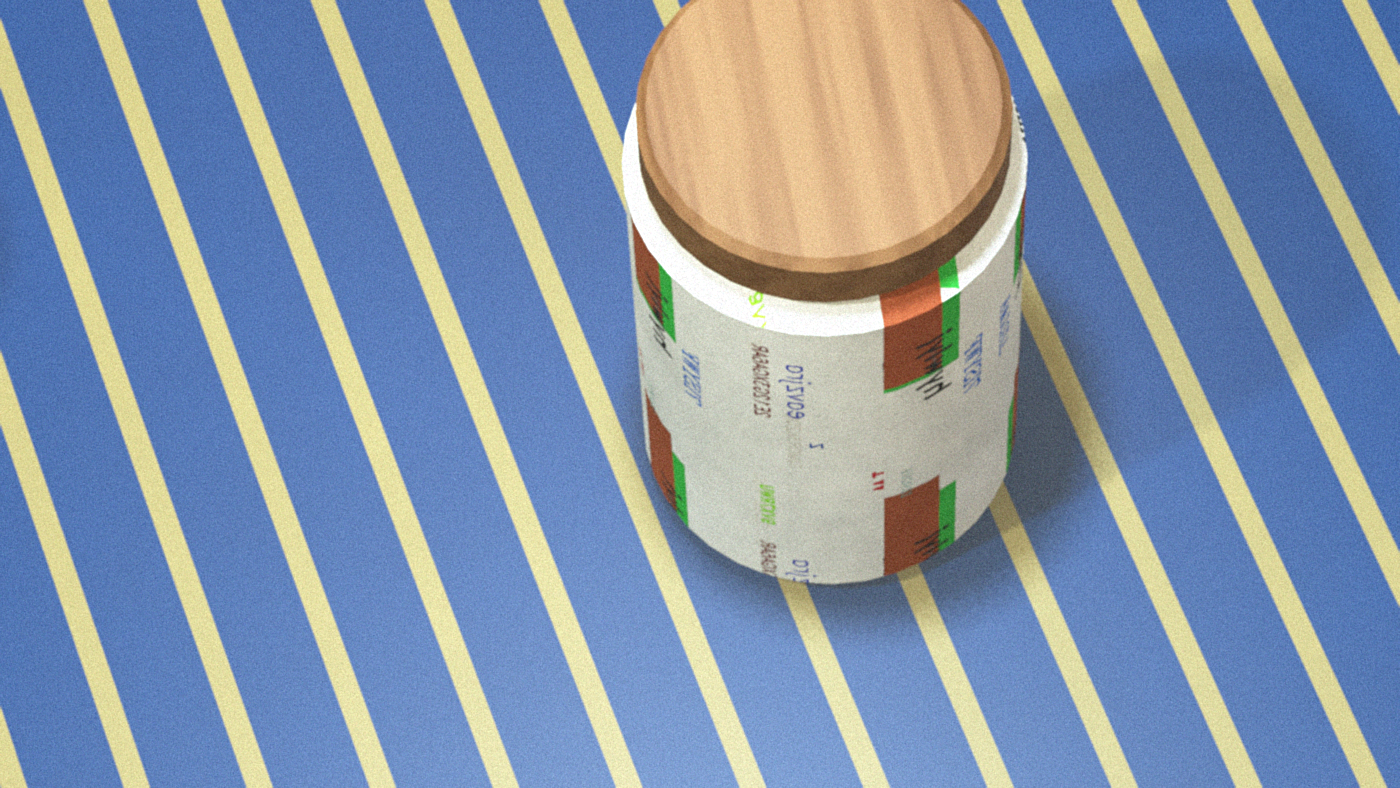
Question: What is the distance between the camera and the jar located at <827, 277>? Measure in metres.
Answer: 1.018 m

Question: distance from camera to the spot at pixel <899, 290>? Measure in metres.
Answer: 1.031 m

Question: Need depth of the spot at pixel <604, 158> from the camera. Measure in metres.
Answer: 1.178 m

Question: Tell me the distance between the camera and the spot at pixel <679, 305>. Measure in metres.
Answer: 1.046 m

Question: If I'm looking through this camera, how far away is the spot at pixel <520, 369>? Measure in metres.
Answer: 1.154 m

Question: Please report the distance between the lens and the spot at pixel <1007, 151>. Measure in metres.
Answer: 1.031 m

Question: How far is the spot at pixel <446, 692> from where the picture was taken? Measure in metres.
Answer: 1.118 m

